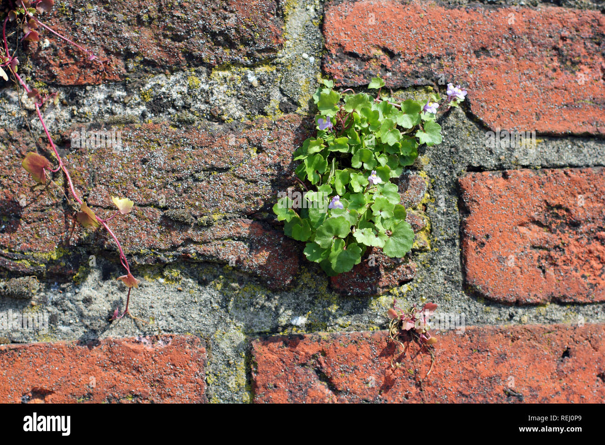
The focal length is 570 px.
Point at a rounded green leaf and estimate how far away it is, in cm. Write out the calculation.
Location: (332, 231)
Endpoints: (315, 241), (348, 221)
Span in pixels = sqrt((348 - 315)**2 + (241 - 221)**2) = 39 px
True span ~ 1.9 cm
Distance = focal length * true span / span in pixels = 570 * 1.9 / 39 = 27.8 cm
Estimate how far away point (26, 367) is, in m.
0.292
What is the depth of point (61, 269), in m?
0.296
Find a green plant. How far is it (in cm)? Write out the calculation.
Location: (358, 173)
Endpoints: (318, 261), (393, 99)
Span in pixels = sqrt((393 - 318)**2 + (261 - 99)**2) = 179 px
True span ~ 9.0 cm
Distance = focal length * true span / span in pixels = 570 * 9.0 / 179 = 28.7 cm
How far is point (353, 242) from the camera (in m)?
0.284
